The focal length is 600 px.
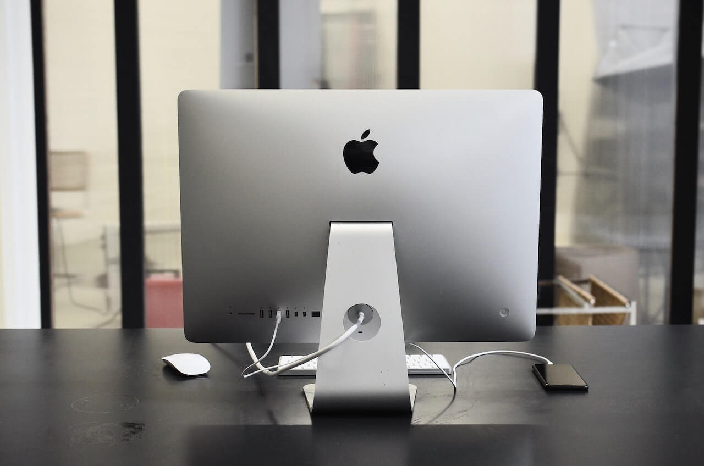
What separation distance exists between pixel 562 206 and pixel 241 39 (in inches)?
66.9

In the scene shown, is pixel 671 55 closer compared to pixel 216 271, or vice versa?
pixel 216 271

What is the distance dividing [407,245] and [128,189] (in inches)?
84.3

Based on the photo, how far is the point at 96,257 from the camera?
9.49 feet

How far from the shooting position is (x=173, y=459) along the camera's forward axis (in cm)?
81

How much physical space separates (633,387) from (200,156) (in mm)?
864

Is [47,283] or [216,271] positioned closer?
[216,271]

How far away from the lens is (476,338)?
1072 millimetres

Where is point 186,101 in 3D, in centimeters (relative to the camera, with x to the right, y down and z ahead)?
(-28, -22, 102)

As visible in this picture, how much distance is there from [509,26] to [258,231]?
7.22ft

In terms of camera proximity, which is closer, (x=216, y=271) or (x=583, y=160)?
(x=216, y=271)

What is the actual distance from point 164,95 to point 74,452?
2.24 metres

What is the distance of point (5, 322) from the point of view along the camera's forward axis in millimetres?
2744

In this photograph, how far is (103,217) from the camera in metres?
2.86

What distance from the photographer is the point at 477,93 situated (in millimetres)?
1017

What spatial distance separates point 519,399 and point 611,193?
2125 mm

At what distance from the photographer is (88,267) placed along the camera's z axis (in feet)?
9.51

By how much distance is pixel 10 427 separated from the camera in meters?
0.90

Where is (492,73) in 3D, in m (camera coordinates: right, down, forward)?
(0.66, -0.75, 2.81)

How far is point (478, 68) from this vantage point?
9.22 ft

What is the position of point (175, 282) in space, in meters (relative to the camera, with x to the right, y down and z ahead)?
(-0.85, 0.24, 2.90)
